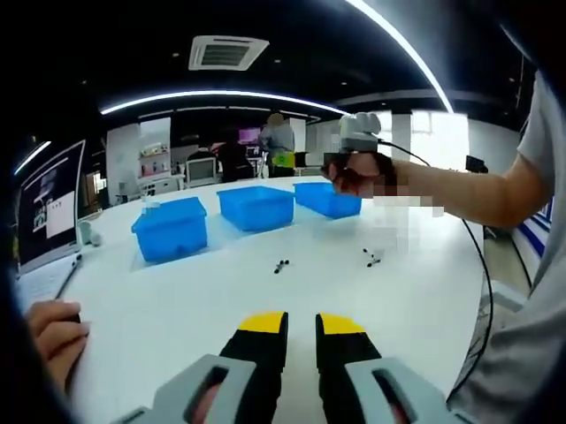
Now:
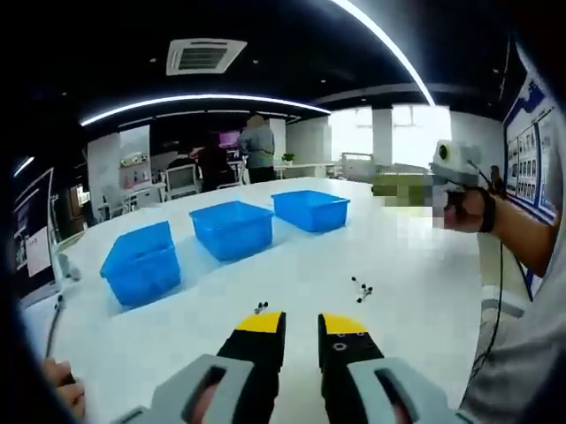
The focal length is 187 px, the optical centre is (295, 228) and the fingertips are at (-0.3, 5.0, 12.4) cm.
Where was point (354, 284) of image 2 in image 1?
[364, 254]
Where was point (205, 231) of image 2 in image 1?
[232, 206]
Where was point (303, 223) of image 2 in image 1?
[321, 209]
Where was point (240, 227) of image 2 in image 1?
[264, 205]
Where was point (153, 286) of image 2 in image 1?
[180, 247]
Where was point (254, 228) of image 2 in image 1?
[277, 206]
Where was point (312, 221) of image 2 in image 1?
[329, 207]
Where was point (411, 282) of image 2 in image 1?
[417, 267]
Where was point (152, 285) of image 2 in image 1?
[179, 246]
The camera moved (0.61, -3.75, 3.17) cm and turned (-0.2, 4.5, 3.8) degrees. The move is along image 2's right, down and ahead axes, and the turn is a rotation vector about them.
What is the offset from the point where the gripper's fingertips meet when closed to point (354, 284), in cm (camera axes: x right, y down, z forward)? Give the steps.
Same point in image 1: (364, 254)
Lens distortion: small
Corrected for the turn = (364, 254) rotated by (0.2, -4.5, -3.8) degrees = (349, 249)
Shift in y = 249 - 284 = -35 px
Pixels from centre = 249 - 228 = 21 px
Depth = (focal length × move down - pixels from centre × move ahead) / shift = (187 × (-3.75) - 21 × 3.17) / (-35) = (-701.25 - 66.57) / (-35) = -767.82 / (-35) = 21.9 cm
Right of the camera ≈ 7.3 cm
Down from the camera ≈ 6.9 cm
Offset = (right, down, depth) - fingertips = (7.3, 6.9, 21.9) - (-0.3, 5.0, 12.4) = (7.6, 1.9, 9.5) cm
Between the fingers? no
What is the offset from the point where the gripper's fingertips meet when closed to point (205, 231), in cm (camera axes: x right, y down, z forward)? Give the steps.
Same point in image 1: (232, 206)
Lens distortion: too large to triangulate
Depth ≈ 28.1 cm
Right of the camera ≈ -14.8 cm
Down from the camera ≈ 0.5 cm
Offset = (right, down, depth) - fingertips = (-14.8, 0.5, 28.1) - (-0.3, 5.0, 12.4) = (-14.5, -4.5, 15.7) cm
Between the fingers? no
